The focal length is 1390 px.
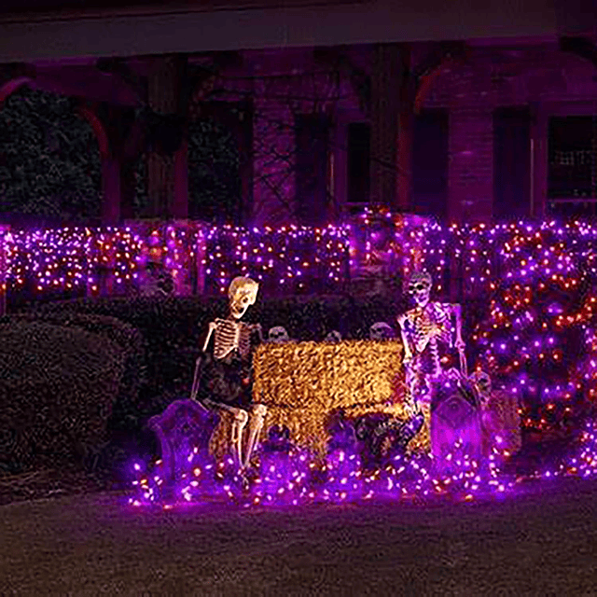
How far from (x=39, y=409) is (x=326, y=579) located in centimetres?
472

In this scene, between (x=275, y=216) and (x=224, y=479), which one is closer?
(x=224, y=479)

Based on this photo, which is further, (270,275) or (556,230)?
(270,275)

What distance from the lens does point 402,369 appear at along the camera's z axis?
11336mm

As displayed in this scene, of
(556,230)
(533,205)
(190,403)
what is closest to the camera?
(190,403)

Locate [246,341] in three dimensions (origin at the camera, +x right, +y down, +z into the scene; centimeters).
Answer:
(-40, 33, 1066)

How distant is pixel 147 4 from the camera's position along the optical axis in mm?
16812

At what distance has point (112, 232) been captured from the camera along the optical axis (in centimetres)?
1684

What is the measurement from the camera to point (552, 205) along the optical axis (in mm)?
20891

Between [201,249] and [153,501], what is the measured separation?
7.11m

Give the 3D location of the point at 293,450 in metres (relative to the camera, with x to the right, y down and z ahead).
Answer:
(-0.04, 1.20, 11.01)

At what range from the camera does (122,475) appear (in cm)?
1138

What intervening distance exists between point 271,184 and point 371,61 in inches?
218

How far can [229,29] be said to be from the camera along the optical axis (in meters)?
16.6

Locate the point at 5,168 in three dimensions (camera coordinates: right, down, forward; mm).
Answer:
(-6077, -2696, 28734)

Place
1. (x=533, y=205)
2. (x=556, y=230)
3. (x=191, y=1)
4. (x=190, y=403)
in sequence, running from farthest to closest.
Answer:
1. (x=533, y=205)
2. (x=191, y=1)
3. (x=556, y=230)
4. (x=190, y=403)

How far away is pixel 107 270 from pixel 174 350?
3.39m

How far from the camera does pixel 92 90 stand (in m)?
21.9

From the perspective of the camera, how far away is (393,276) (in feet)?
50.9

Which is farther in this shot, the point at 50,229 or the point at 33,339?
the point at 50,229

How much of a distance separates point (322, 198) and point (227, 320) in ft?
35.1

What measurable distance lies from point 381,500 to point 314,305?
15.1 ft

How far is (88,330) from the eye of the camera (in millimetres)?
13219
